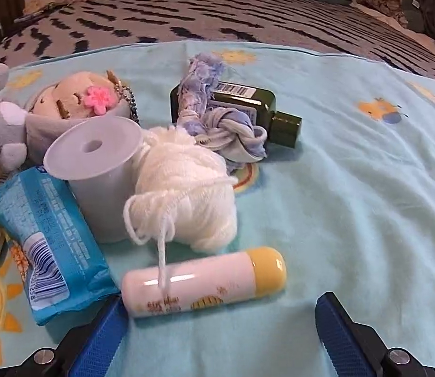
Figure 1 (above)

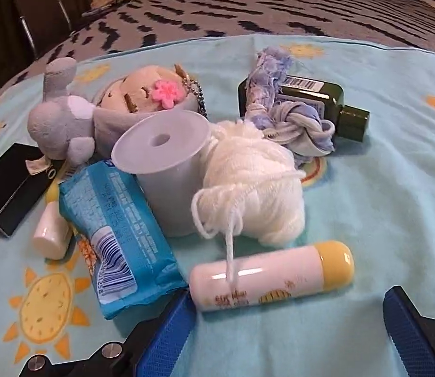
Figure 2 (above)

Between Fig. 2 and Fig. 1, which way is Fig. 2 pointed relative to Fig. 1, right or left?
left
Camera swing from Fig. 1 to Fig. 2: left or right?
left
